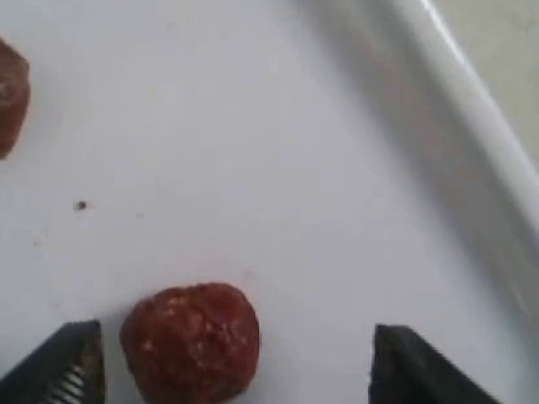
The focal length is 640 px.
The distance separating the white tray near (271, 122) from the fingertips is 0.051m.
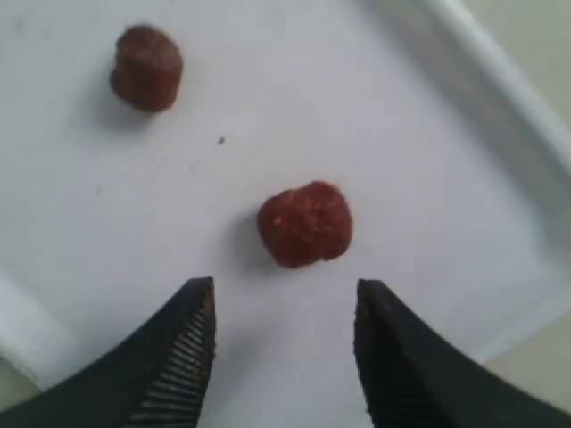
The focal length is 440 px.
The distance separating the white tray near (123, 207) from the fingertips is 0.069m.
